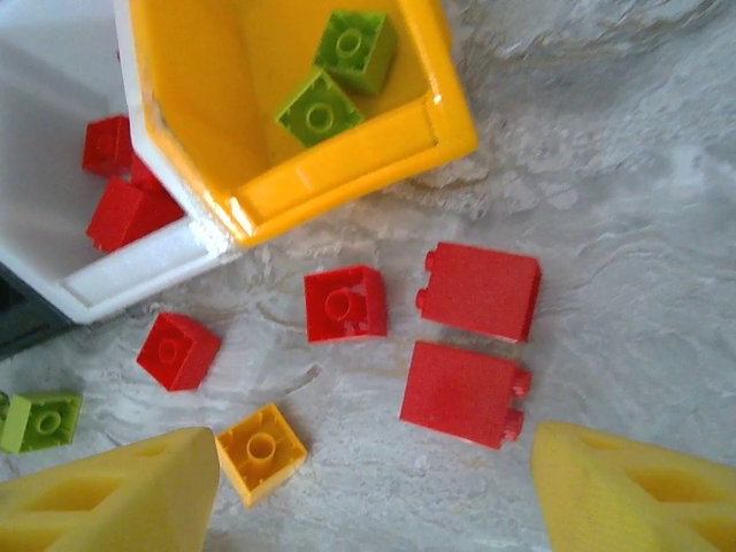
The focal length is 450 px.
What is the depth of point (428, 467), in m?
0.20
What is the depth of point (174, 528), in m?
0.07
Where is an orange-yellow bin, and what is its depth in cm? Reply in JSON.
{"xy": [221, 62], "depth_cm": 23.8}
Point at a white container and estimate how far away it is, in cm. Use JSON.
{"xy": [60, 66], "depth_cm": 28.7}
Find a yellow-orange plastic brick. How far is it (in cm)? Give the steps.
Position in the image: (261, 453)
Opposite edges: (227, 476), (293, 433)
Size in pixels = sqrt((293 - 227)**2 + (476 - 433)**2) = 79 px
Physical size ~ 3.5 cm
Distance = focal length * physical size / size in pixels = 450 * 3.5 / 79 = 19.9 cm
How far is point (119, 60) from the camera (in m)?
0.29
